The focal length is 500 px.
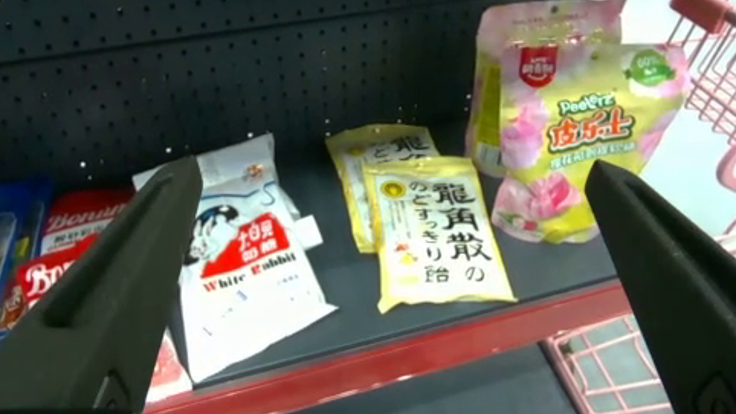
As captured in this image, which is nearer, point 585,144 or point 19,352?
point 19,352

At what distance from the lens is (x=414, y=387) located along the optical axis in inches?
32.91

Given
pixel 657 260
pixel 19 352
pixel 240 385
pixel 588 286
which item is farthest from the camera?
pixel 588 286

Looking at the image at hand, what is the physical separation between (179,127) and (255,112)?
0.088 metres

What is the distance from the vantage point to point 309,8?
0.522m

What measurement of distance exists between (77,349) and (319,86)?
0.543m

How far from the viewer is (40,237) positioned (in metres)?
0.522

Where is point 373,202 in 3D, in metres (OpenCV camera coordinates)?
(0.006, -0.005, 0.541)

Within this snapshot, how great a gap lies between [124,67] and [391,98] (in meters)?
0.309

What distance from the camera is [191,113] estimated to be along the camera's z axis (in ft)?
1.850

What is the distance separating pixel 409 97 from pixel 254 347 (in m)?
0.366

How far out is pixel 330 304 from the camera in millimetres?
483

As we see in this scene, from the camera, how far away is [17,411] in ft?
0.205

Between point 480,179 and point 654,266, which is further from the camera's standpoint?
point 480,179

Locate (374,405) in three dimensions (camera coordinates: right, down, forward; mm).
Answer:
(11, 320, 813)

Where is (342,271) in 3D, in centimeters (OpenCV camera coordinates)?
(-2.6, 6.5, 50.9)

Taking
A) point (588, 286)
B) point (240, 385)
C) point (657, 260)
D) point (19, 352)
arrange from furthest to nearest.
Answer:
point (588, 286)
point (240, 385)
point (657, 260)
point (19, 352)

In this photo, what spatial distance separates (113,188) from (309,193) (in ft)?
0.758

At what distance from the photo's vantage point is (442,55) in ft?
2.019

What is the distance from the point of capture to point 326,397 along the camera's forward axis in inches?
18.72

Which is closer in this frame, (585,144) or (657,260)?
(657,260)

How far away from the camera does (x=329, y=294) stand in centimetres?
49.1

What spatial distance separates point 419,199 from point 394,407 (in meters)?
0.425
